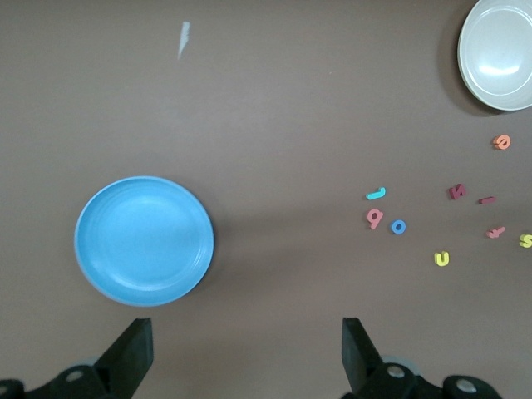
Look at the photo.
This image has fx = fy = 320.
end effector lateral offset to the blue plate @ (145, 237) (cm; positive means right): -17.9
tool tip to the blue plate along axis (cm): 32.5
